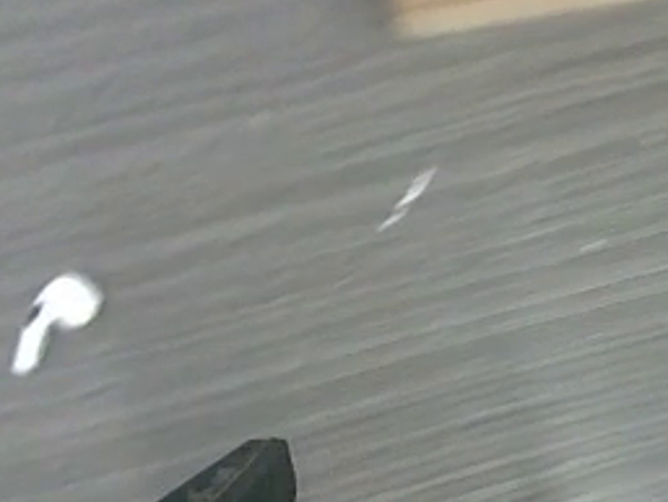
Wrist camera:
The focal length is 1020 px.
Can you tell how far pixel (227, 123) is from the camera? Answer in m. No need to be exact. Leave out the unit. 0.35
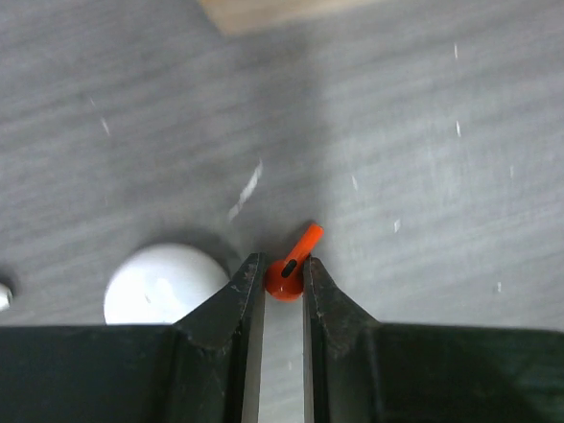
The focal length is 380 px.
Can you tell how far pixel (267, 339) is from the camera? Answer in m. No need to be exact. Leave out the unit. 0.16
